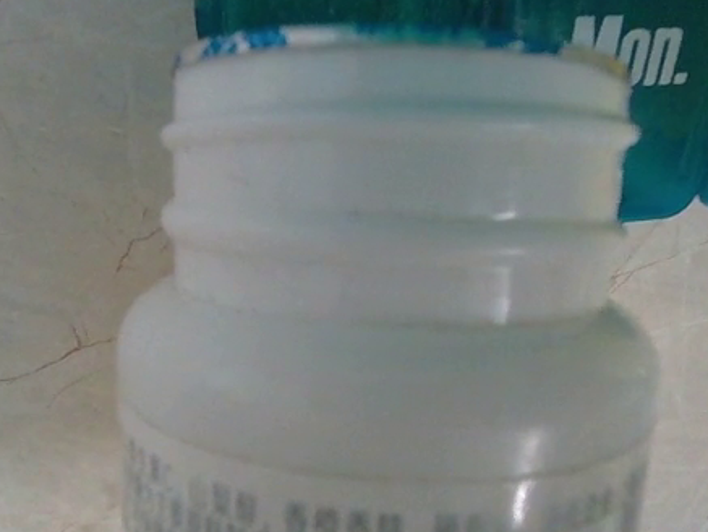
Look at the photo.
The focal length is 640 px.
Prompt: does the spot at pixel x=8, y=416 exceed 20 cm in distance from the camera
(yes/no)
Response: No.

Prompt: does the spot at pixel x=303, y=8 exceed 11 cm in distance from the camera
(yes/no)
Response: No.

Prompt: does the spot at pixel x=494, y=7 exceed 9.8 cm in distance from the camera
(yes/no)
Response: No.

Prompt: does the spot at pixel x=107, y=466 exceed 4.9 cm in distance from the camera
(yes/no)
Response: Yes.

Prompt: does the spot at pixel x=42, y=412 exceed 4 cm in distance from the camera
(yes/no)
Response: Yes.

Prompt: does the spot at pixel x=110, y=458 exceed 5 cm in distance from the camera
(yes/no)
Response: Yes.

